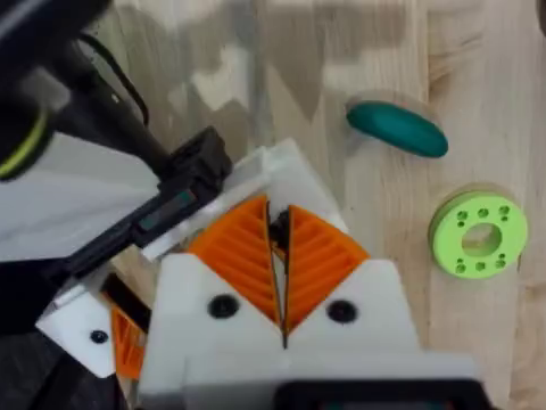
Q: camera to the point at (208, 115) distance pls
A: 366 millimeters
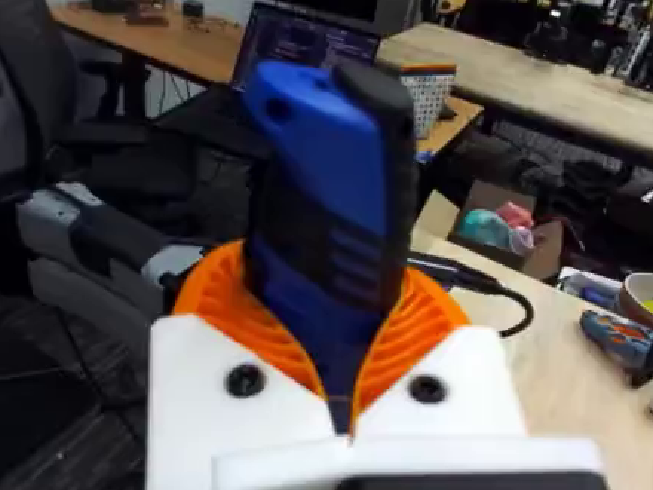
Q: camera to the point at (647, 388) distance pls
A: 714 millimeters
